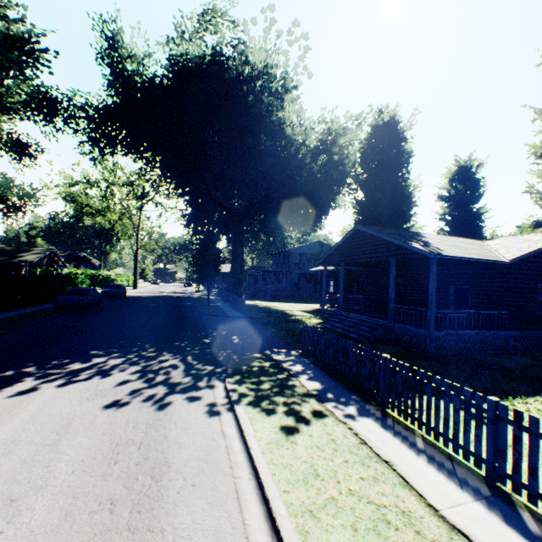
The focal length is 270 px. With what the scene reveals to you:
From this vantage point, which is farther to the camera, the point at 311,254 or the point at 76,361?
the point at 311,254

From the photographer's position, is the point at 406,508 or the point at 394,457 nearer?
the point at 406,508

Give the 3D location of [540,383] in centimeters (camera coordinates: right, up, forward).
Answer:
(904, -376, 908)

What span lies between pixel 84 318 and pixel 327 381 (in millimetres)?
15998

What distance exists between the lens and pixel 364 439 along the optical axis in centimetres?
515

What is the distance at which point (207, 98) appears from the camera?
24.4m

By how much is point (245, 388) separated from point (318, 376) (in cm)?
250

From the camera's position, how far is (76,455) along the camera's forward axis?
4.42 m

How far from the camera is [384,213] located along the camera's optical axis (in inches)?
1027

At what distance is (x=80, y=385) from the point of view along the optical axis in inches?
279

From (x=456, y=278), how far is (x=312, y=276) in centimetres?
3091

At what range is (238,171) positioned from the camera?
81.8ft

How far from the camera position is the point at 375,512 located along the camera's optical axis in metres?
3.48

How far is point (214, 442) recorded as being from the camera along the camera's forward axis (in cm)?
498

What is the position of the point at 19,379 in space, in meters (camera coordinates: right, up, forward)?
(-6.72, -2.91, 7.25)

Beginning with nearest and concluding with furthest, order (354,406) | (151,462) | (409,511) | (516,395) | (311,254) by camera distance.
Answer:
1. (409,511)
2. (151,462)
3. (354,406)
4. (516,395)
5. (311,254)

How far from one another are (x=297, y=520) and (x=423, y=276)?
18.5 m

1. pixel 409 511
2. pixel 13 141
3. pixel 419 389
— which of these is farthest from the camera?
pixel 13 141

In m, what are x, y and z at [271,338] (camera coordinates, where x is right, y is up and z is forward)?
(0.02, -3.47, 13.97)

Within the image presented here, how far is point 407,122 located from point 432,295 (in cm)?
2238

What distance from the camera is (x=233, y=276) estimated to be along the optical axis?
35.7 m

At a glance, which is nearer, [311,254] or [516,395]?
[516,395]

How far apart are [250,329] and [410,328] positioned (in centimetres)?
842
